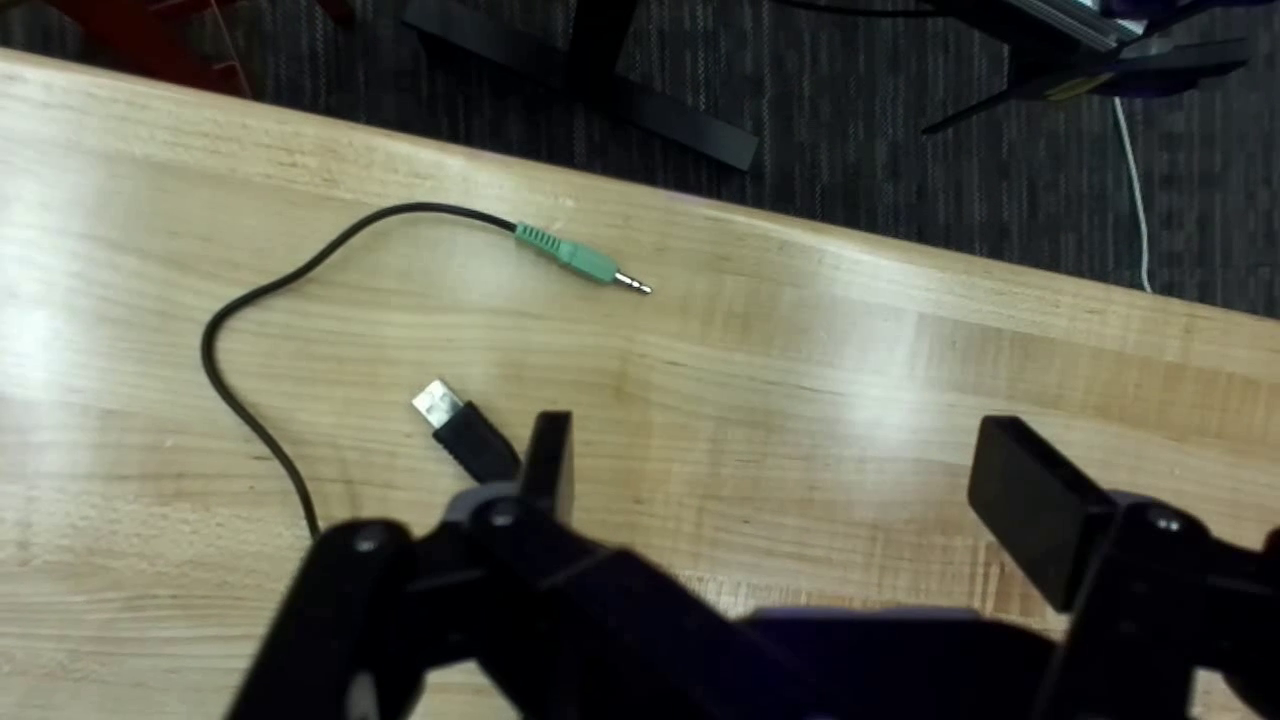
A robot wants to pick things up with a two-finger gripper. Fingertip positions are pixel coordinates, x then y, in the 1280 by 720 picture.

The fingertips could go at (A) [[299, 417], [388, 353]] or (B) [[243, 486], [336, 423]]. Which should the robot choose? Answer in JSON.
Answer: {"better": "B", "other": "misses"}

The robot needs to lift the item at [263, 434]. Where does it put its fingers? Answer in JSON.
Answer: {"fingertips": [[246, 472], [321, 424]]}

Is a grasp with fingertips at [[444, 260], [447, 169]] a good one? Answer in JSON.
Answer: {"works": true}

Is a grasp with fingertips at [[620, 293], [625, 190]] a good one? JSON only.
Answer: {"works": false, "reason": "off_balance"}

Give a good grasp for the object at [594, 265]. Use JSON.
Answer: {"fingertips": [[442, 175], [446, 256]]}

